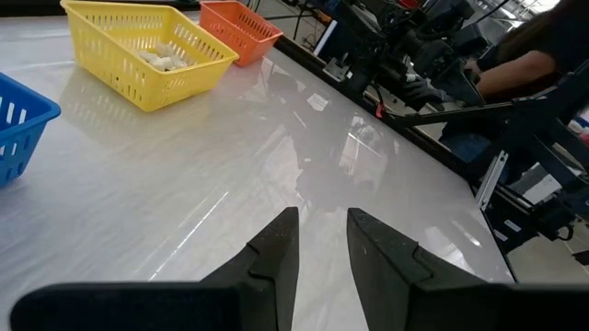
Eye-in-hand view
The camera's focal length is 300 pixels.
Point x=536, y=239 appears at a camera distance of 750 millimeters.
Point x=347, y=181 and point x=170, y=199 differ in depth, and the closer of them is point x=170, y=199.
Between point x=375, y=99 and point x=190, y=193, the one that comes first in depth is point x=190, y=193.
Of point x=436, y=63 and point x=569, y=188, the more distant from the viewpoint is point x=569, y=188.
